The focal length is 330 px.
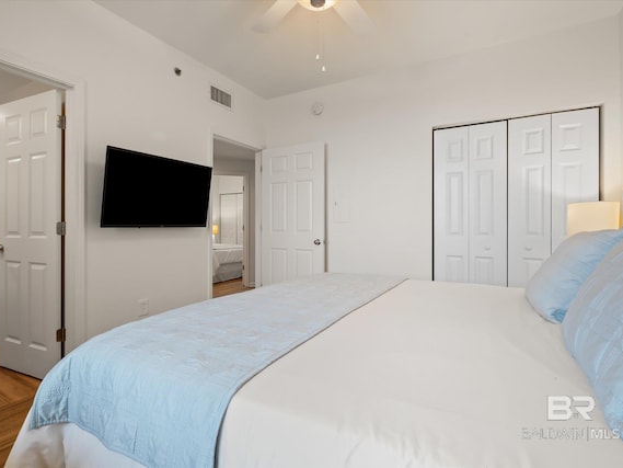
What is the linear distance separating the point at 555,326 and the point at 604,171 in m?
2.25

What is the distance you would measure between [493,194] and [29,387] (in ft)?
13.5

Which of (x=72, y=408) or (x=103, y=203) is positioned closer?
(x=72, y=408)

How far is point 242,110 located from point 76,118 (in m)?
1.93

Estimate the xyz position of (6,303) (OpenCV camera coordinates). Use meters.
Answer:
(-2.52, 0.57, 2.68)

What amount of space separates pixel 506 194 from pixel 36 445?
3.57m

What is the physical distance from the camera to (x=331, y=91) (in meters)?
3.91

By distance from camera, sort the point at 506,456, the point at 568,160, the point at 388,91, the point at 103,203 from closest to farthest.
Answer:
the point at 506,456
the point at 103,203
the point at 568,160
the point at 388,91

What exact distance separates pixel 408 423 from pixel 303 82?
3.85 m

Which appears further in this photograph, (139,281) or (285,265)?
(285,265)

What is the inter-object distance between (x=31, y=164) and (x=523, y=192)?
4.15m

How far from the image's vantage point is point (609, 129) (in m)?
2.74

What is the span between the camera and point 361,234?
375 centimetres

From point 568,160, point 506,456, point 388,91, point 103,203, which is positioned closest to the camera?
point 506,456

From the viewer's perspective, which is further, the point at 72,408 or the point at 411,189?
the point at 411,189

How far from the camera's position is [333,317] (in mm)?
1398

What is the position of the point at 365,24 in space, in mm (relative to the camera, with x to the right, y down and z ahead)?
(371, -1451, 2287)

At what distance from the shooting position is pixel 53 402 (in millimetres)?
1079

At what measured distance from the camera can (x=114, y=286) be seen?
2628 mm

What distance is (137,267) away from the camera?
9.22ft

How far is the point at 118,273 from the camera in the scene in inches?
105

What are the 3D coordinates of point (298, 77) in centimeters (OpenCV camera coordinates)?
(-15, -177, 371)

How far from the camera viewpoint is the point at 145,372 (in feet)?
3.01
